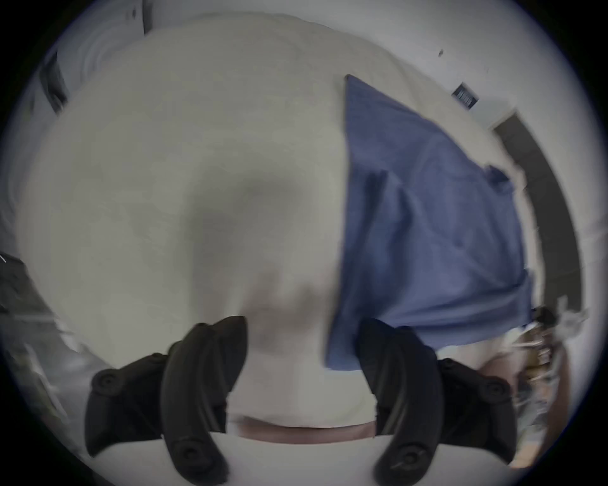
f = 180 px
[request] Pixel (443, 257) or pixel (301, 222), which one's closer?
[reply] pixel (301, 222)
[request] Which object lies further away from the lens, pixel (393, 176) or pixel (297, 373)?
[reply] pixel (393, 176)
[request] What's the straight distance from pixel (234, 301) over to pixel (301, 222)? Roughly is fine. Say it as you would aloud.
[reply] seventy-six millimetres
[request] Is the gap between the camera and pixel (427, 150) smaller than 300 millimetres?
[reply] yes
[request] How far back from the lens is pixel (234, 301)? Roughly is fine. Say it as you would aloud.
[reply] one hundred fourteen millimetres
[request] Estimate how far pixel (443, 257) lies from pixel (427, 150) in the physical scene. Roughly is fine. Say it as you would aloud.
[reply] one hundred fifty-seven millimetres
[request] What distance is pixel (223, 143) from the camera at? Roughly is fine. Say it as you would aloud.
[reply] one hundred thirty-one millimetres
